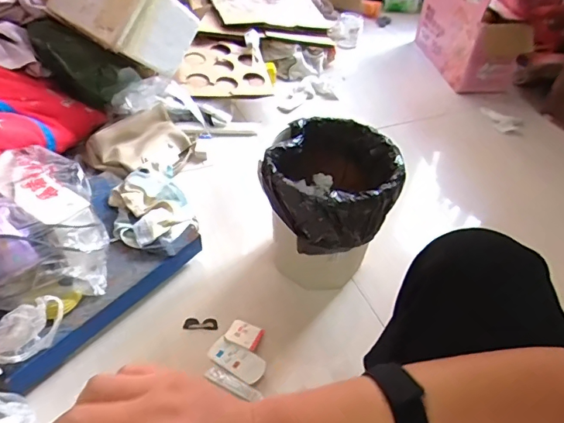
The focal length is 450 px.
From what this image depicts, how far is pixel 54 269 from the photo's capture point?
0.726 meters

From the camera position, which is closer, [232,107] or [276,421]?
[276,421]

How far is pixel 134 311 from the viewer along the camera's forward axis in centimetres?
86.3

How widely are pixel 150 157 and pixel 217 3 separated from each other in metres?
0.674

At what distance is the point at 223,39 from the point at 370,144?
2.675 ft

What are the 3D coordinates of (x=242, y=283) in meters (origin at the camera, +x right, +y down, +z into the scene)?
(-0.083, 0.149, 0.946)

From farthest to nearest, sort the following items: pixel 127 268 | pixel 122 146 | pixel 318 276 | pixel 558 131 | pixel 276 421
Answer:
pixel 558 131 > pixel 122 146 > pixel 318 276 > pixel 127 268 > pixel 276 421

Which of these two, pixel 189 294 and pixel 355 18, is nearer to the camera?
pixel 189 294

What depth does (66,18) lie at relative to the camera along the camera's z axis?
102.5 cm

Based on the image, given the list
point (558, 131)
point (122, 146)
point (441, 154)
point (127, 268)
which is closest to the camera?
point (127, 268)

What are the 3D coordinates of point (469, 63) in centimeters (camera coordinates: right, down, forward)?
(55.2, -43.6, 133.2)

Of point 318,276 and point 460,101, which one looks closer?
point 318,276

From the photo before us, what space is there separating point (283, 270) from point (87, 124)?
60.4 cm

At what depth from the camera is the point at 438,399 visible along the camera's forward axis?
12.35 inches

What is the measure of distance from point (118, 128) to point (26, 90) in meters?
0.203

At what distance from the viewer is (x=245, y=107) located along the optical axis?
133.0 centimetres

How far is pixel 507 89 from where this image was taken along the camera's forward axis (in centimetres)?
128.0

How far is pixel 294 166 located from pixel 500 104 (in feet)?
2.413

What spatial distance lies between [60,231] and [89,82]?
0.533 m

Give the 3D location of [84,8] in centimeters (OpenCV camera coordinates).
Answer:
(-43.6, -44.9, 100.2)

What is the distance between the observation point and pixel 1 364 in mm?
669

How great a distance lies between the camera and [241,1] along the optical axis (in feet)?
4.975

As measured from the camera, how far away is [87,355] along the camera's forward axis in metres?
0.787
